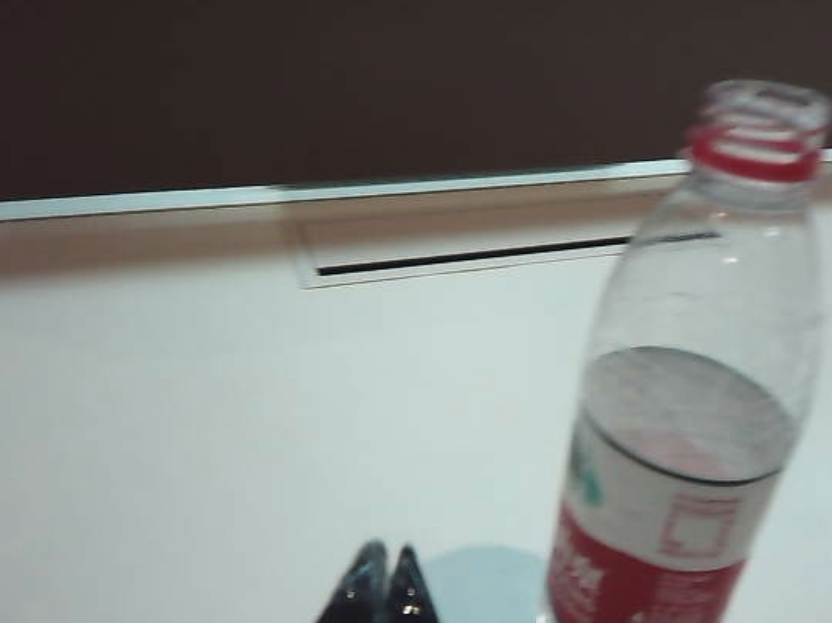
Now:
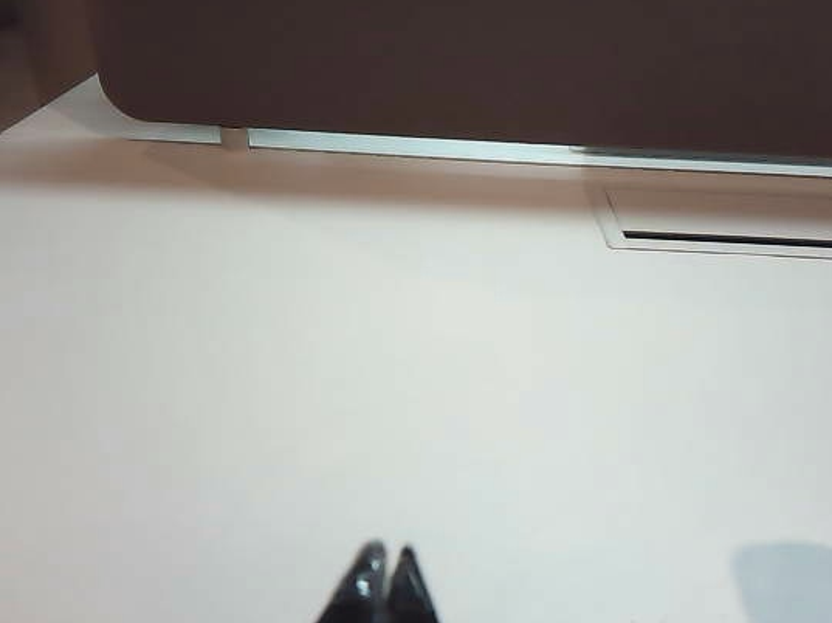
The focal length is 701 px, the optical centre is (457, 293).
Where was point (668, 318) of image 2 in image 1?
[359, 353]
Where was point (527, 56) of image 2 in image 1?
[195, 105]
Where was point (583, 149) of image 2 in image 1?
[277, 187]
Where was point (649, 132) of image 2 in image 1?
[336, 165]
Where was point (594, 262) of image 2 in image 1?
[289, 307]
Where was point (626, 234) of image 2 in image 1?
[321, 272]
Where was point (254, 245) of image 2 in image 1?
out of view
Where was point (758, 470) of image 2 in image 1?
[434, 489]
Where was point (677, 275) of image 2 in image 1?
[369, 306]
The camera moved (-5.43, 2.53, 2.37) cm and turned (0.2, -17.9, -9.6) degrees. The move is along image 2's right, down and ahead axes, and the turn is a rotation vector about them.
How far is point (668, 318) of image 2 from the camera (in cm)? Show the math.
Match in image 1: (359, 353)
Lens distortion: small
Without the rotation = (359, 353) rotated by (-0.2, 17.9, 9.6) degrees = (570, 357)
Disparity in x = 570 − 668 = -98 px
Pixels from centre = 570 − 457 = 113 px
Depth = (focal length × move right − pixels from centre × move ahead) / disparity = (701 × (-5.43) − 113 × 2.37) / (-98) = (-3806.43 − 267.81) / (-98) = -4074.24 / (-98) = 41.6 cm
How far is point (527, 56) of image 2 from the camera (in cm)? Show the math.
Match in image 1: (195, 105)
Lens distortion: small
Without the rotation = (195, 105) rotated by (-0.2, 17.9, 9.6) degrees = (457, 97)
Disparity in x = 457 − 527 = -70 px
Pixels from centre = 457 − 457 = 0 px
Depth = (focal length × move right − pixels from centre × move ahead) / disparity = (701 × (-5.43) − 0 × 2.37) / (-70) = (-3806.43 − 0) / (-70) = -3806.43 / (-70) = 54.4 cm
